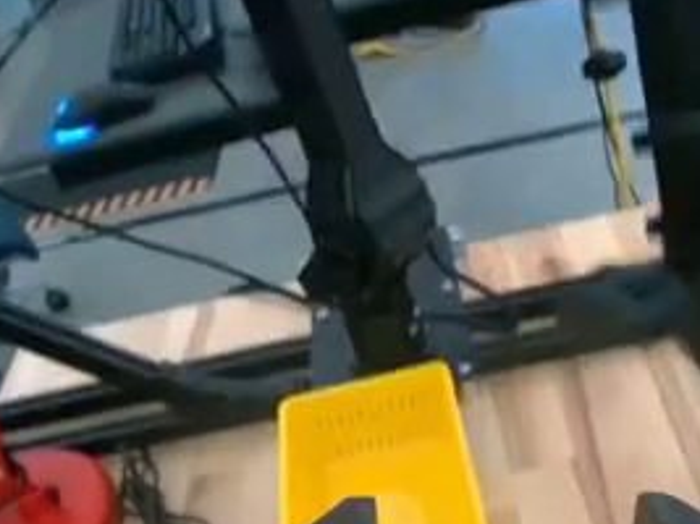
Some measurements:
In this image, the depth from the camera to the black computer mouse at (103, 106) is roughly 104 cm.
